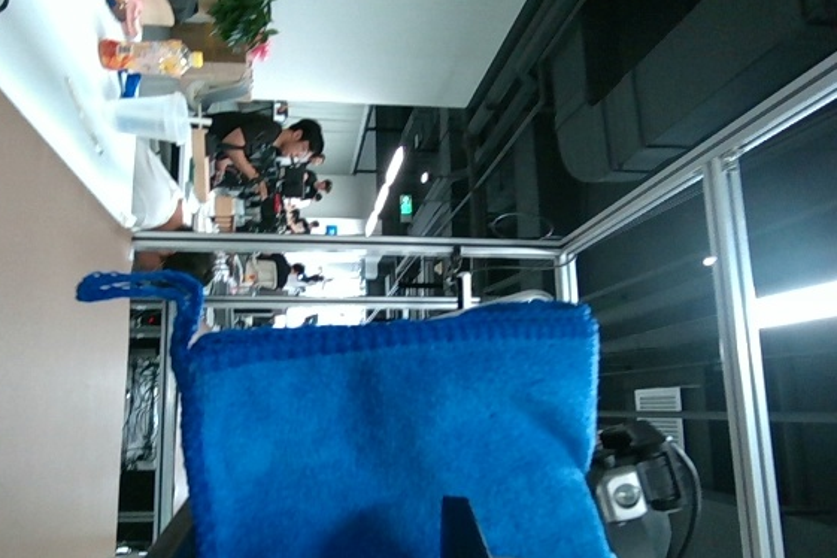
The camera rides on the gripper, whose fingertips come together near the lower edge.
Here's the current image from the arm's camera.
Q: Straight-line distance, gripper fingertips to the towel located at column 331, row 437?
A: About 36 mm.
